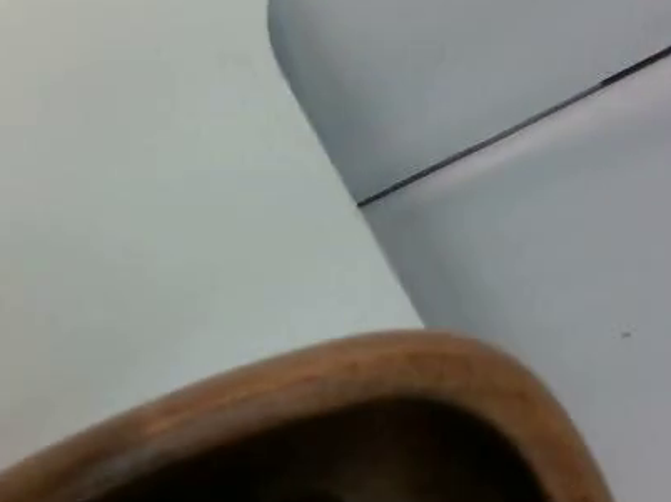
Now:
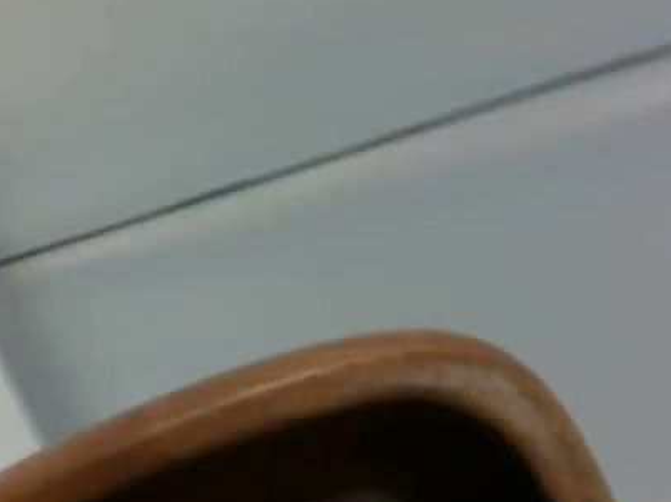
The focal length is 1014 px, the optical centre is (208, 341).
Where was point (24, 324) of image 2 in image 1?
[426, 247]
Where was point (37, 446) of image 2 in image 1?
hidden
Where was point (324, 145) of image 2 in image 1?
out of view
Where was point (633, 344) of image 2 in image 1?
out of view
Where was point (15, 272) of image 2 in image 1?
[412, 192]
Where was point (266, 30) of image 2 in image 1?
out of view
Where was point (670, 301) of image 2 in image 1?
out of view
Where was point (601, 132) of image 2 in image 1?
out of view
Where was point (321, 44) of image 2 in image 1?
out of view
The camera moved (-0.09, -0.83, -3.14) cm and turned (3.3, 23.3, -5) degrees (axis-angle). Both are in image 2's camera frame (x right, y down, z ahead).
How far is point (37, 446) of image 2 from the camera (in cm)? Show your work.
Same point in image 1: hidden, so can't triangulate
Estimated depth ≈ 57.1 cm
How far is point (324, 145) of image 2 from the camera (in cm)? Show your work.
Same point in image 1: out of view, so can't triangulate
Estimated depth ≈ 49.2 cm
